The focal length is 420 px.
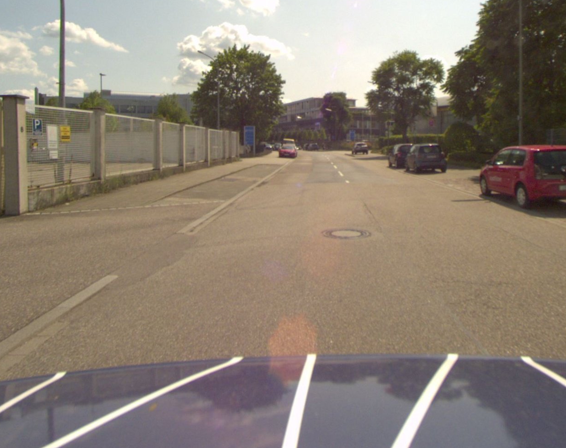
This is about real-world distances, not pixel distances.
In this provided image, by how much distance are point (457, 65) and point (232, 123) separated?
26.0 m

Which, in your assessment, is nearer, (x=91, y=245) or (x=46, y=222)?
(x=91, y=245)

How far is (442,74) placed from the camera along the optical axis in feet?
151

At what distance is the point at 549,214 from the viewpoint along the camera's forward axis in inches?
373

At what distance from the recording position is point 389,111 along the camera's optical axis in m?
47.1

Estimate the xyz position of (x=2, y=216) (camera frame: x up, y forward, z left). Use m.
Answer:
(0.24, 9.59, 5.99)

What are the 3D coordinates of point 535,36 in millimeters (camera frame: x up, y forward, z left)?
(8469, 17182, -11602)

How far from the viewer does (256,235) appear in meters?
8.04

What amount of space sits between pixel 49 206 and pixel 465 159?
2413 centimetres

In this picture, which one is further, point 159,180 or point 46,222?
point 159,180

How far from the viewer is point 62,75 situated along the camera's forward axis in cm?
1136

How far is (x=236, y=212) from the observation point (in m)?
10.6

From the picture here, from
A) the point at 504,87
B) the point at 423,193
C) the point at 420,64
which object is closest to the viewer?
the point at 423,193

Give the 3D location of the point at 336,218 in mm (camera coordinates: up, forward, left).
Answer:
(139, 9391, -1236)

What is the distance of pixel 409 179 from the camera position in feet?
61.8

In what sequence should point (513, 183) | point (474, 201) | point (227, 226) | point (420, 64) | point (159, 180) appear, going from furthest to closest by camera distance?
point (420, 64) → point (159, 180) → point (474, 201) → point (513, 183) → point (227, 226)

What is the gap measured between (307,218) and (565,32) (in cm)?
1682

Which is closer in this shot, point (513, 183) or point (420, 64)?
point (513, 183)

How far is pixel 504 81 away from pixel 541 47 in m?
2.33

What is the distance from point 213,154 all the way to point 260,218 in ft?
53.9

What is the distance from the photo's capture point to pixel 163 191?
1395 centimetres

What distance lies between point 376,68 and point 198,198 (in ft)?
129

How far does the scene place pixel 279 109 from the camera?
47132mm
